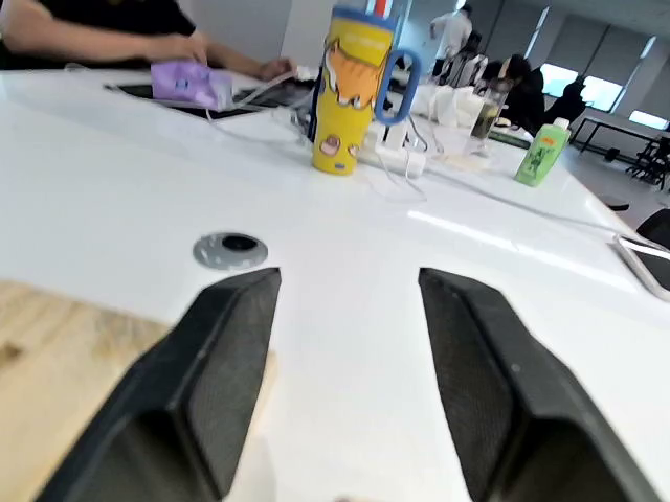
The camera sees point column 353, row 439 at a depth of 6.2 inches.
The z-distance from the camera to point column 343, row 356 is 7.9 inches.
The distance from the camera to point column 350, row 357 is 7.9 inches.
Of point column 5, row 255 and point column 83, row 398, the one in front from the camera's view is point column 83, row 398.
